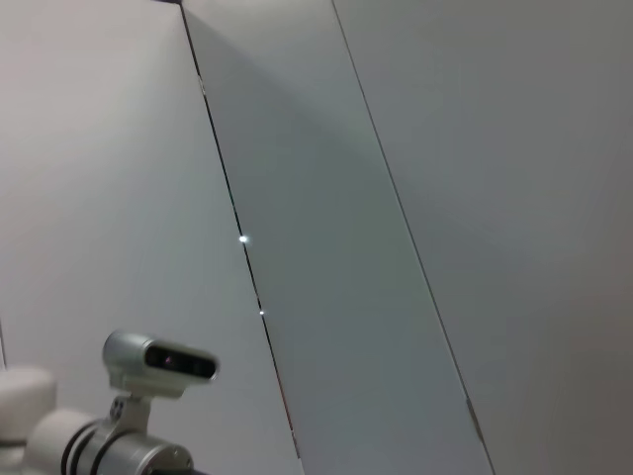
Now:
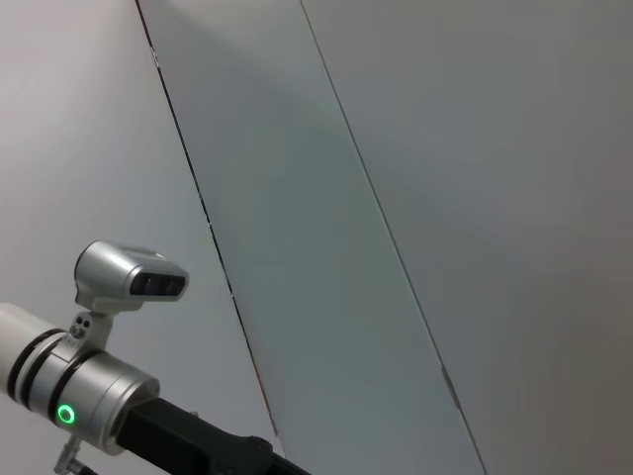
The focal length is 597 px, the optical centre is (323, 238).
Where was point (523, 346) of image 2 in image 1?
[548, 384]
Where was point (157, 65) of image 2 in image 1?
[203, 93]
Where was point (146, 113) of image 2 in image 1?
[190, 134]
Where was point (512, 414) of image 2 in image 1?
[534, 449]
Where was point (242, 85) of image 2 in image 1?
[284, 114]
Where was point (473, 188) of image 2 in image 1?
[505, 228]
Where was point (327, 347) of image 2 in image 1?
[353, 371]
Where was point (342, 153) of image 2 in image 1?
[378, 185]
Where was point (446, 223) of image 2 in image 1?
[477, 259]
